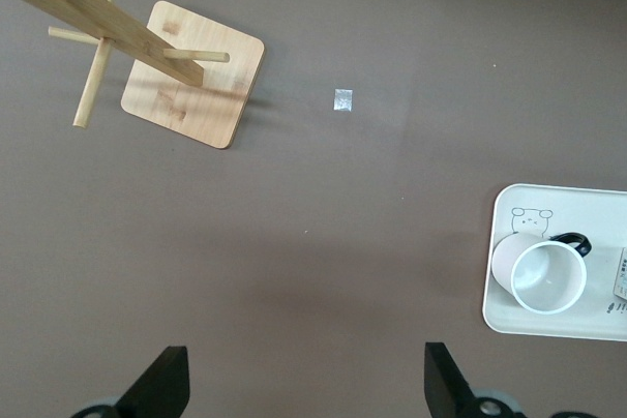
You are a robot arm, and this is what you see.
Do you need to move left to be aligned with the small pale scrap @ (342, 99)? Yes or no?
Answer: No.
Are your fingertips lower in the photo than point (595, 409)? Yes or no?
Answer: No.
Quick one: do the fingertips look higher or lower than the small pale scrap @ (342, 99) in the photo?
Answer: Lower.
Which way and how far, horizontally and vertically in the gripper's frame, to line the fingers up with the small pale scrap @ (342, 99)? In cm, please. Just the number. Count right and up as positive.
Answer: [2.2, 16.9]
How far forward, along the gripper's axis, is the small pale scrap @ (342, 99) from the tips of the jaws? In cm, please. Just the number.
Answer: 41.2
